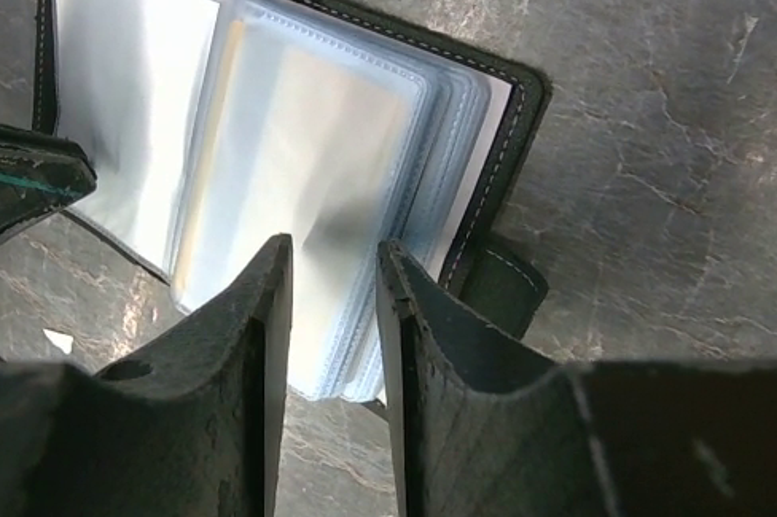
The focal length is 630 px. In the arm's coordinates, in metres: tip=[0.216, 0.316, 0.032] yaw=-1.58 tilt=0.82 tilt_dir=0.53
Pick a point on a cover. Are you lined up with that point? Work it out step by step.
Cover: at (511, 136)
Spot straight below the gripper: (344, 243)
Gap right in the image ≈ 0.038 m
Gap up in the image ≈ 0.027 m
Image right, in the arm's axes = (cos(yaw), sin(yaw)) = (cos(-1.58), sin(-1.58)) = (-0.009, -1.000)
Image up, in the arm's axes = (-sin(yaw), cos(yaw)) = (1.000, -0.009)
Move = gap right × image right + gap up × image up = 0.038 × (-0.009, -1.000) + 0.027 × (1.000, -0.009) = (0.027, -0.038) m
Goal = tip + move = (0.216, 0.316) + (0.027, -0.038) = (0.243, 0.278) m
Distance to move = √(0.027² + (-0.038)²) = 0.047 m
Lined up (within 0.02 m)? 0.047 ≥ 0.02, so no
